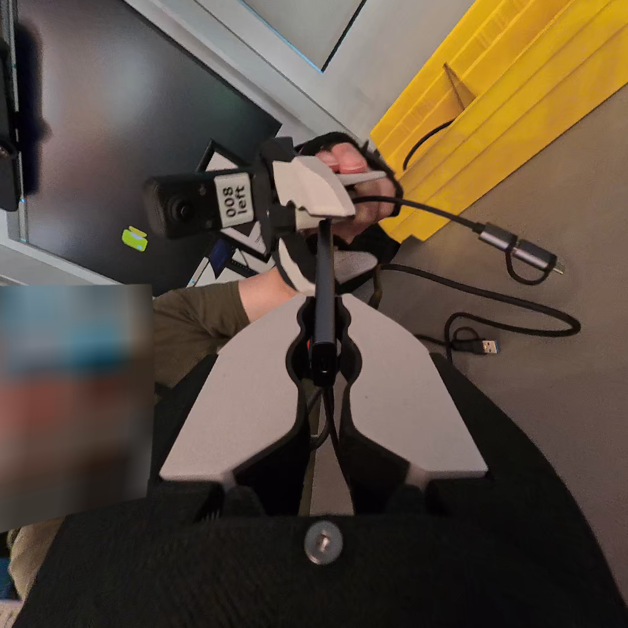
| distance between the surface at <576, 199> and the surface at <620, 209> (millimetres) | 42 |
| the surface at <620, 209> distance to camera (millimetres) | 244 |
| the surface at <600, 62> camera depth (millimetres) | 273 |
| sensor-to-surface at <532, 436> distance (millimetres) | 230 |
| the surface at <90, 575> depth estimate (millimetres) | 51 |
